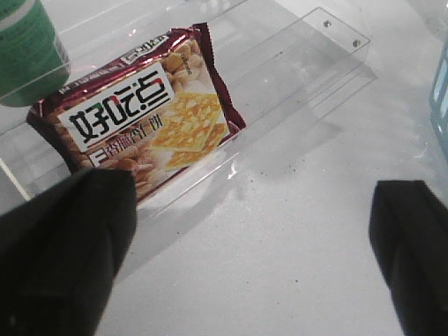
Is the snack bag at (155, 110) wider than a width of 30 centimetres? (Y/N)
N
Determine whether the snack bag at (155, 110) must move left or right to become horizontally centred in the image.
Right
